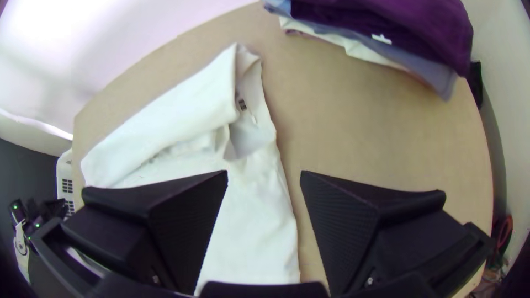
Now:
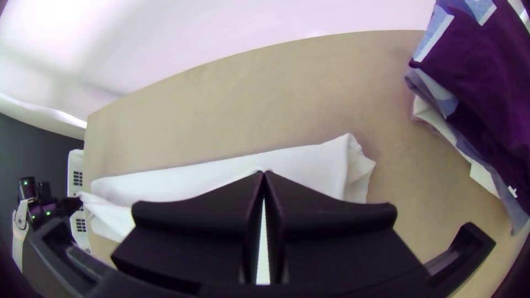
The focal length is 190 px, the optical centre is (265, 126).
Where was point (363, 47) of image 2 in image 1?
[257, 9]
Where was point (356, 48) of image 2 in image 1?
[253, 11]
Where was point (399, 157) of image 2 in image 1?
[281, 56]
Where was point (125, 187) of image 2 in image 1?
[109, 141]
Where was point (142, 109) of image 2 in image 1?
[125, 84]
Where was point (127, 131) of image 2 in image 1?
[113, 104]
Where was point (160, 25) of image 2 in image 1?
[137, 25]
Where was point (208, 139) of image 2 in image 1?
[168, 81]
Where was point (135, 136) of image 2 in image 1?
[119, 103]
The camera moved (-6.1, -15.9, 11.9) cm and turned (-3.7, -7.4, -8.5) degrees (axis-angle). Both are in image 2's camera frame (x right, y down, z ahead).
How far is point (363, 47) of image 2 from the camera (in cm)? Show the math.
Same point in image 1: (257, 9)
Lens distortion: too large to triangulate
Depth: about 20.2 cm
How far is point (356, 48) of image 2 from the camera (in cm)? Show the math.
Same point in image 1: (253, 11)
Lens distortion: too large to triangulate
Depth: about 20.5 cm
